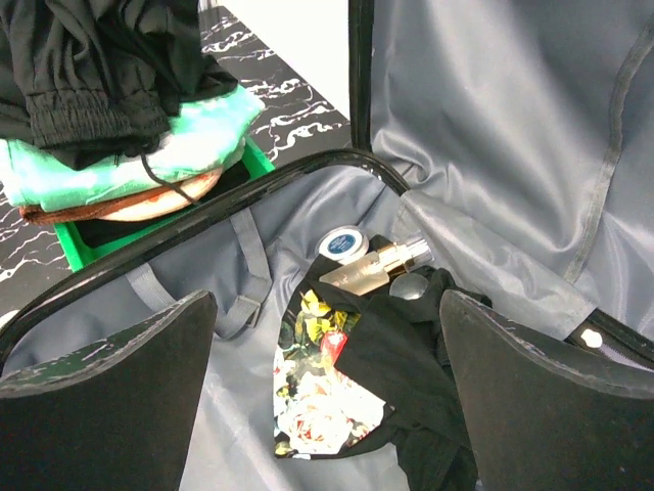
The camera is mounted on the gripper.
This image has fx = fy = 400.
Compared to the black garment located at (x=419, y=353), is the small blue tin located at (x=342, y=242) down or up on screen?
Up
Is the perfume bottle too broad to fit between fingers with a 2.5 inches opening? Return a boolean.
False
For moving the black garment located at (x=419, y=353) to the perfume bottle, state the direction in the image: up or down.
Up
